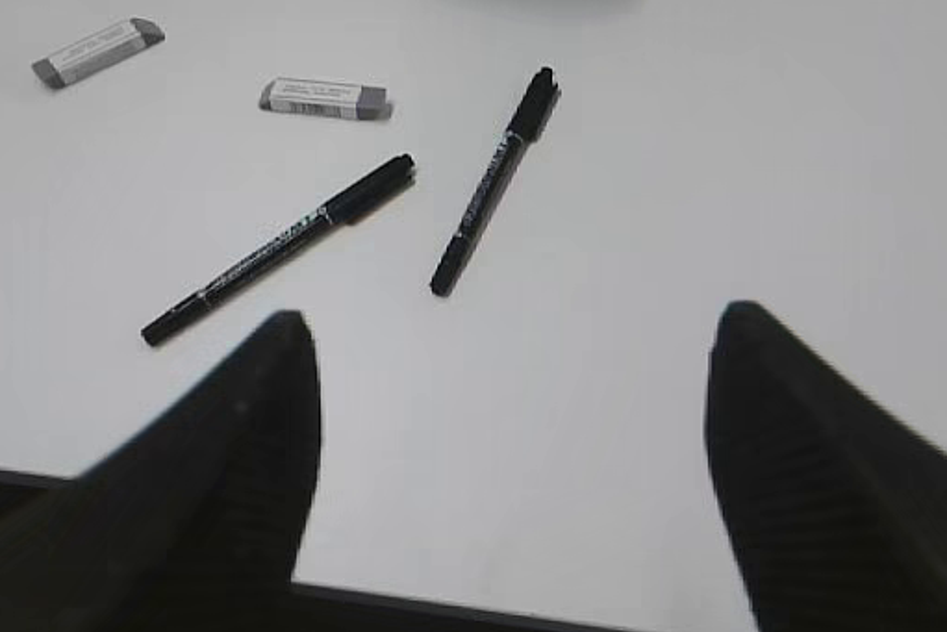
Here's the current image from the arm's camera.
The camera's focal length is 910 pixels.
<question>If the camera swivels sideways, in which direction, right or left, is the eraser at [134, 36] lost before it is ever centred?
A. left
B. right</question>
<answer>B.</answer>
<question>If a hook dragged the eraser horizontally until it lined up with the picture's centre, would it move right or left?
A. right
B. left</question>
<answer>A.</answer>
